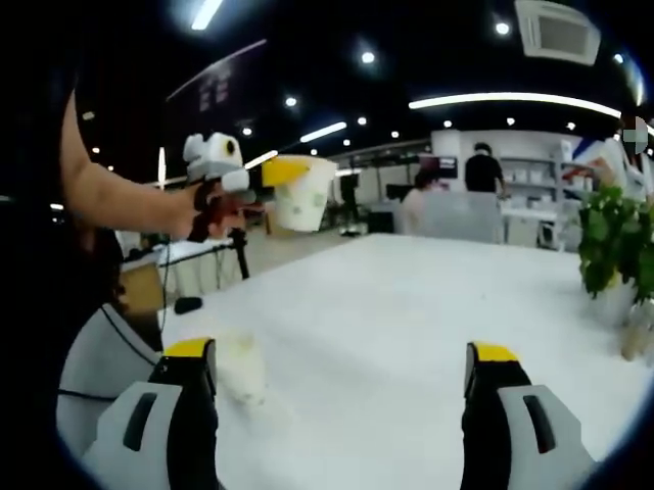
1. Which has more distance from the camera: point <215, 230> or point <278, 98>?
Point <278, 98>.
2. Which one is closer up, point <311, 124> or point <515, 312>?
Point <515, 312>.
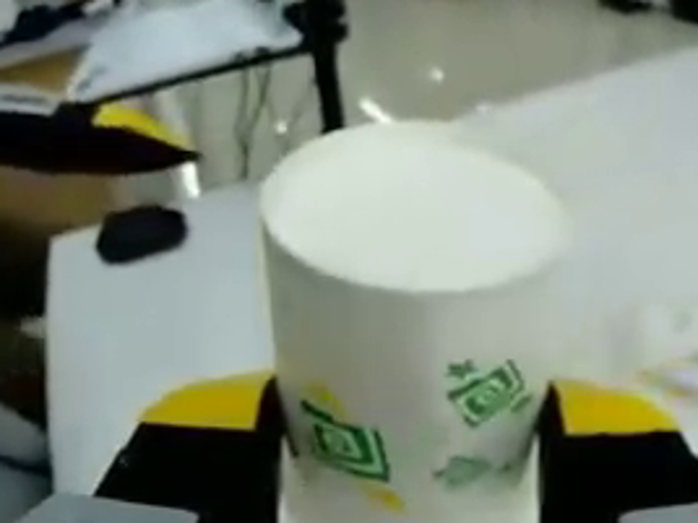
3. Which has more distance from the camera: point <27, 1> or point <128, 305>?
Point <27, 1>.
4. Which one is closer up, point <35, 45> or point <576, 100>?
Point <576, 100>.
